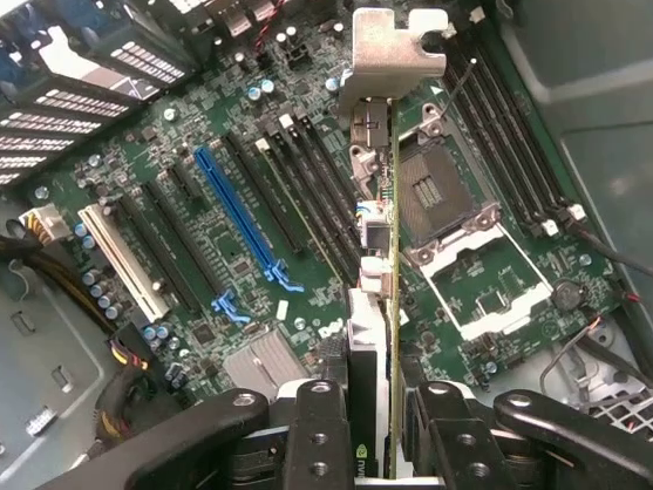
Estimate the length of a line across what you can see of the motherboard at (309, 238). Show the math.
Actual size ≈ 30.7 cm
Edges: (147, 343), (529, 97)
Apparent size = √((529 − 147)² + (343 − 97)²) = 454 px
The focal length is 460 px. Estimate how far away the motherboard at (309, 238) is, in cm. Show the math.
Depth = focal length × actual size / apparent size = 460 × 30.7 / 454 = 31.1 cm
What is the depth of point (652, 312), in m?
0.311
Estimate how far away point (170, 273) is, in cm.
30.6
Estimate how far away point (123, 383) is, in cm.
25.8
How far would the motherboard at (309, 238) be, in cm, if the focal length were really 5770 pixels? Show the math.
Depth = focal length × actual size / apparent size = 5770 × 30.7 / 454 = 390.2 cm
